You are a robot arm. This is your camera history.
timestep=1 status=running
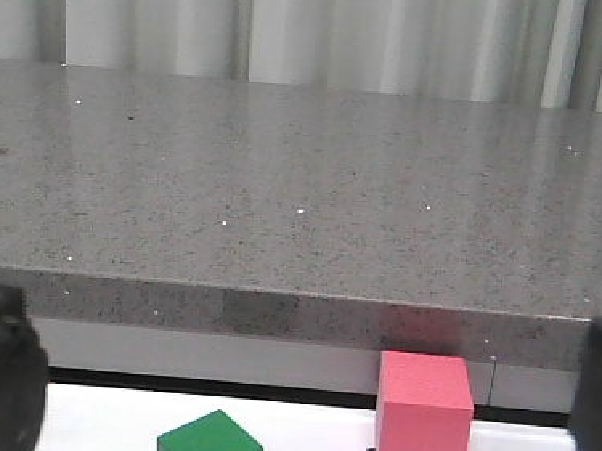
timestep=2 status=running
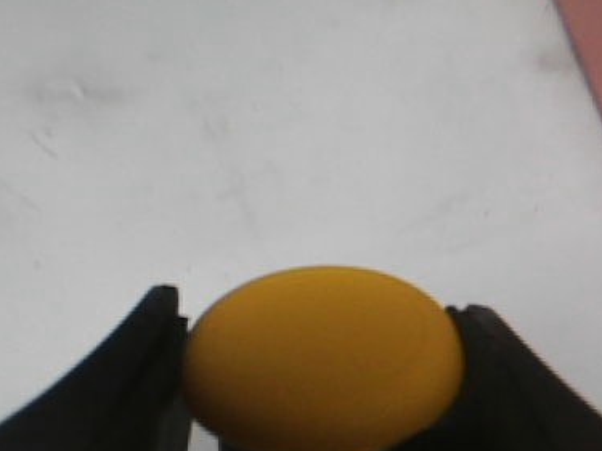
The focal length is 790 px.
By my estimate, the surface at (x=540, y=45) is 11.5 in from the camera.
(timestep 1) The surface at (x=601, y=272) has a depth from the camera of 25.2 in.
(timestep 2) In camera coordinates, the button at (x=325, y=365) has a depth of 4.1 in.
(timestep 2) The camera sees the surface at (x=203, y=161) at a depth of 10.6 in.
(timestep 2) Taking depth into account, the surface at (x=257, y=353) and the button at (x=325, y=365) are 0.4 in apart.
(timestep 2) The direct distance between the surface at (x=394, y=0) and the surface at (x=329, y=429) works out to 8.9 in.
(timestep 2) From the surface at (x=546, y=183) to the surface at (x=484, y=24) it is 2.6 in.
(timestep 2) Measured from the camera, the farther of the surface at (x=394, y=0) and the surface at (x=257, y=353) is the surface at (x=394, y=0).
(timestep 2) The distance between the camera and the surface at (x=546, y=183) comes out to 10.9 in.
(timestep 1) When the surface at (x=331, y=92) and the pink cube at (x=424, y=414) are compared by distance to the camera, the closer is the pink cube at (x=424, y=414).
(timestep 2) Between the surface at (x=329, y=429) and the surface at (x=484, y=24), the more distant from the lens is the surface at (x=484, y=24).
